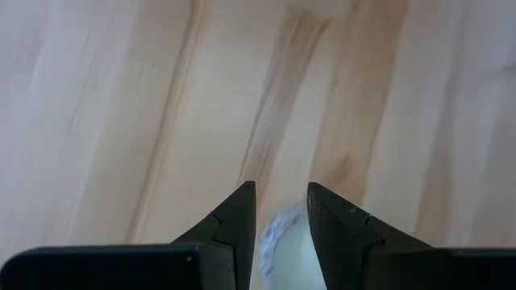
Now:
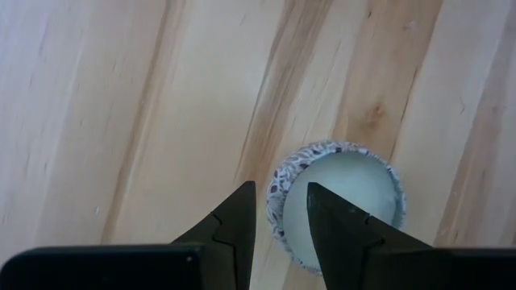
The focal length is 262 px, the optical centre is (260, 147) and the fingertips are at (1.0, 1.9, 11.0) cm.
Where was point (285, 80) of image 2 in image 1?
[270, 135]
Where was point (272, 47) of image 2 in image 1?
[259, 105]
